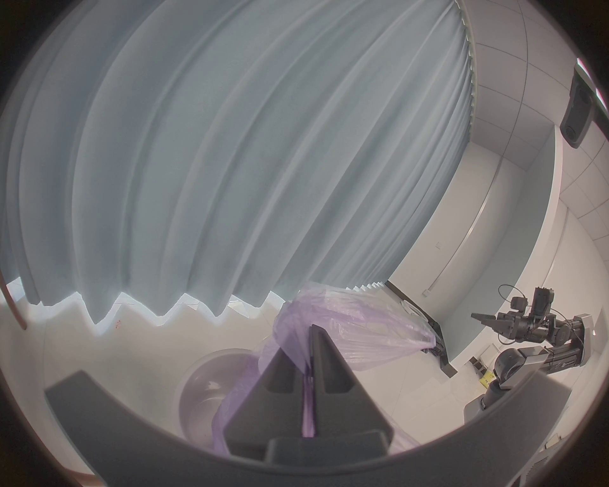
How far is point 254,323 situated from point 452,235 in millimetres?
2612

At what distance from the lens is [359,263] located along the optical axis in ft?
3.71

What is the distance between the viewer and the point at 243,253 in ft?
1.42

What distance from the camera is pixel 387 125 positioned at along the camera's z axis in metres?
0.55

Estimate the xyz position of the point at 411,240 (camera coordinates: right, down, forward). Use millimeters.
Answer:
(1331, -44, 1815)

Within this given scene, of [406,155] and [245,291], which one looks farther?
[406,155]

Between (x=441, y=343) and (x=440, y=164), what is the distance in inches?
65.24

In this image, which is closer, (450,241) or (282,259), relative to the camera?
(282,259)

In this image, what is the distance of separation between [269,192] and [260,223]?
0.08 meters

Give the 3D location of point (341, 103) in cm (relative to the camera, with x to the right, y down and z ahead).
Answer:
(11.6, -44.1, 41.1)

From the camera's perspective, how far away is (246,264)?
572mm

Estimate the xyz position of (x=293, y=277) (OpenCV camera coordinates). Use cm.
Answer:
(-4.9, 15.0, 73.3)

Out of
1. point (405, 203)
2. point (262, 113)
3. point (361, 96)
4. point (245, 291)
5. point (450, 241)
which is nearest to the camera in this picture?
point (262, 113)

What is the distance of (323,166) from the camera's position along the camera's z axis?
1.561ft

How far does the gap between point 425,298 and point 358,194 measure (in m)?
2.16

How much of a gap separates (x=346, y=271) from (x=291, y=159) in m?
0.88

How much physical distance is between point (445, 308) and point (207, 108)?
284.2cm

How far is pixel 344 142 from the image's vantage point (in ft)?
1.48

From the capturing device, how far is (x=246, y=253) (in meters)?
0.44

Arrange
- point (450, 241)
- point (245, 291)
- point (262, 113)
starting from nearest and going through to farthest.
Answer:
1. point (262, 113)
2. point (245, 291)
3. point (450, 241)

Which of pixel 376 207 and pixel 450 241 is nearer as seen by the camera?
pixel 376 207

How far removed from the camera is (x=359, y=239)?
879 millimetres

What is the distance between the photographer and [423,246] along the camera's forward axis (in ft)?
6.49
